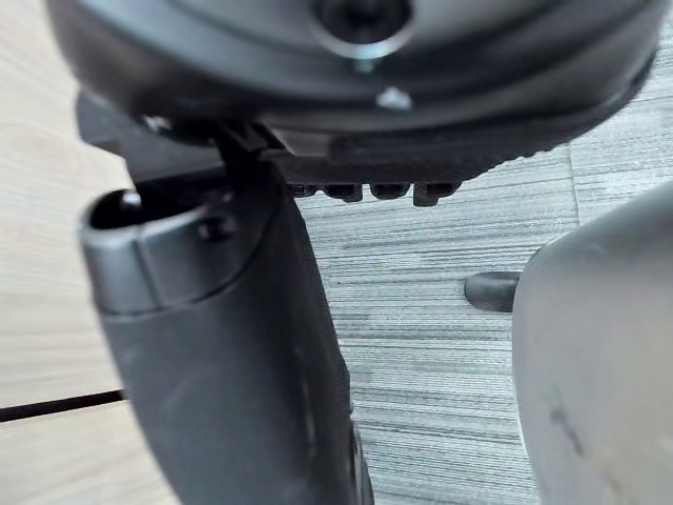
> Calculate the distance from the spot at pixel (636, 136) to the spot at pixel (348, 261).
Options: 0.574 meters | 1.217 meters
0.574 meters
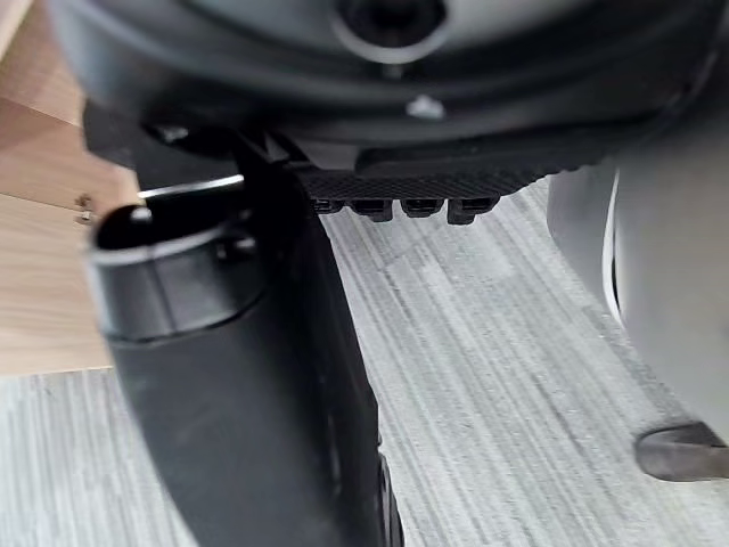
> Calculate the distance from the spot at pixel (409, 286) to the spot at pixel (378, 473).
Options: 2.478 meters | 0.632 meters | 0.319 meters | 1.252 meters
0.632 meters
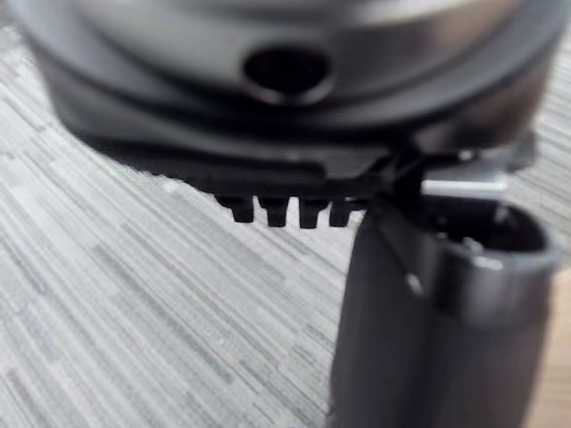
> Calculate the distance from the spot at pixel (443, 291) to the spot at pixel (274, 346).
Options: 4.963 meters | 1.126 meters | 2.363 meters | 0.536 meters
0.536 meters
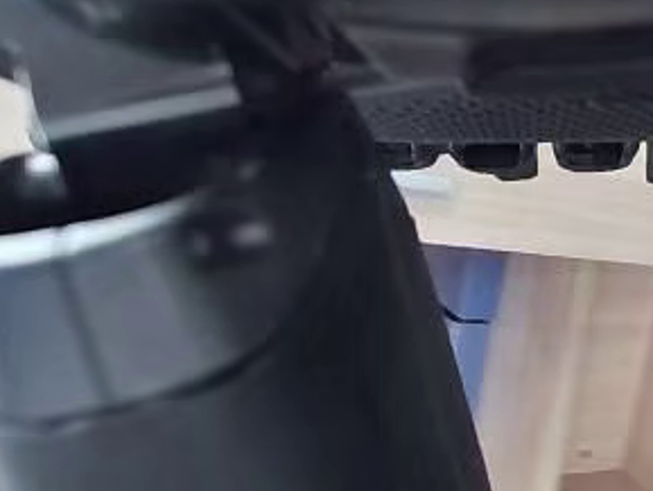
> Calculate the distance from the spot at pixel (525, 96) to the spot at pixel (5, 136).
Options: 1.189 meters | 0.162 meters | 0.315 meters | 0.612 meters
0.315 meters
